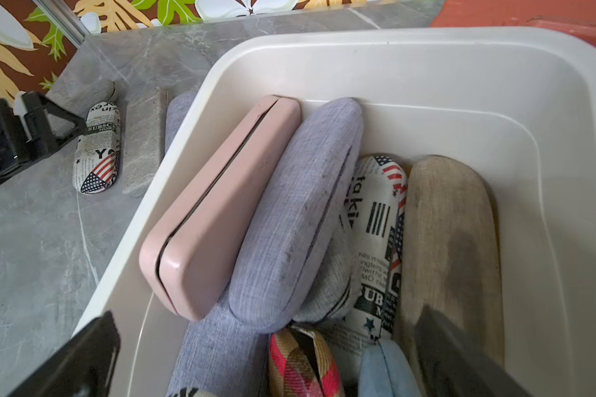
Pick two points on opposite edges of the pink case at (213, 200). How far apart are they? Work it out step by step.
True size ≈ 15.5 cm
Edge pixels: (165, 306), (261, 98)
Size in pixels = √((261 − 165)² + (306 − 98)²) = 229 px
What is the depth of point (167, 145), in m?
0.435
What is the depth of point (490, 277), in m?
0.208
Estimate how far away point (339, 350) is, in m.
0.203
